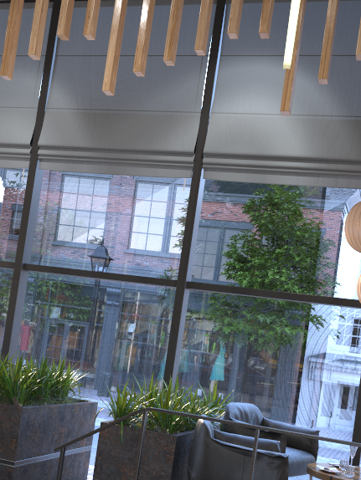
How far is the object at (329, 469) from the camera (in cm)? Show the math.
Edges: (316, 468), (342, 470)
Real size ≈ 22.0 cm
Size in pixels = √((342 − 316)² + (470 − 468)²) = 26 px
Focal length ≈ 740 px
Distance = focal length × real size / size in pixels = 740 × 22.0 / 26 = 626.2 cm
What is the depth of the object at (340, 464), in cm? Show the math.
Edges: (325, 462), (352, 465)
Real size ≈ 23.9 cm
Size in pixels = √((352 − 325)² + (465 − 462)²) = 27 px
Distance = focal length × real size / size in pixels = 740 × 23.9 / 27 = 655.0 cm
